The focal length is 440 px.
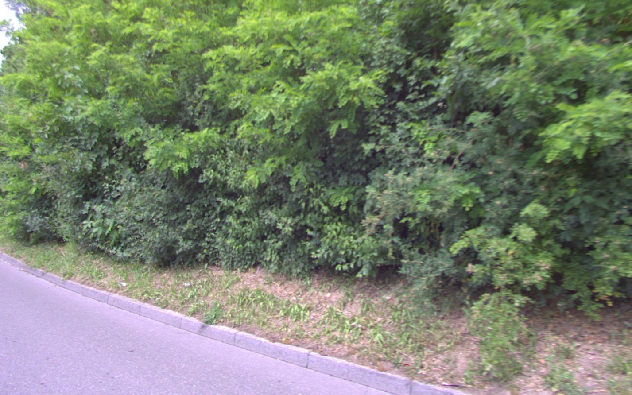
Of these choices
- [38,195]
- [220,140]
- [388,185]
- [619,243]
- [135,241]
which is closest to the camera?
[619,243]

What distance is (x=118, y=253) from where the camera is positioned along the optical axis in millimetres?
7827

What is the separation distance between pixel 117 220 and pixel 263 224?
11.1 ft

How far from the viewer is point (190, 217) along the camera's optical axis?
6.36m

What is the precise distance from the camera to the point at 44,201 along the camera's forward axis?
10.1m

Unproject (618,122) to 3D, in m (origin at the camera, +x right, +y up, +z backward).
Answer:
(1.97, 0.48, -3.00)

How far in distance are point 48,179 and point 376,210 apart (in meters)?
8.33

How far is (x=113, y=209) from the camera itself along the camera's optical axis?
24.0 feet

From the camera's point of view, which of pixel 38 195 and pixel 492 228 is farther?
pixel 38 195

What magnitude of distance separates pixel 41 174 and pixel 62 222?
148 cm

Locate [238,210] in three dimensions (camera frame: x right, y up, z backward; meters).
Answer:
(-1.04, -0.17, -5.90)

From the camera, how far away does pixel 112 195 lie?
312 inches

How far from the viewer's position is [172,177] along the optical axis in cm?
606

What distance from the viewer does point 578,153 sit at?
9.56 feet

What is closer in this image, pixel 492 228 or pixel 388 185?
pixel 492 228

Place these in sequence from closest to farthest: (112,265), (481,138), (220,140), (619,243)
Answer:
(619,243) → (481,138) → (220,140) → (112,265)

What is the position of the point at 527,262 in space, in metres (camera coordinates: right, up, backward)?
(1.49, -0.45, -3.21)

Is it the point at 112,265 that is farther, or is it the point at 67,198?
the point at 67,198

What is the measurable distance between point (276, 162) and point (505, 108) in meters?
2.43

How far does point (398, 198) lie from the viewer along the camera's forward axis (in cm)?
357

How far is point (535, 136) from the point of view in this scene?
3.45 m

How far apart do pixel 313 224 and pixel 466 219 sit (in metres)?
1.90

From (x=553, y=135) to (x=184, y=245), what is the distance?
16.2 ft
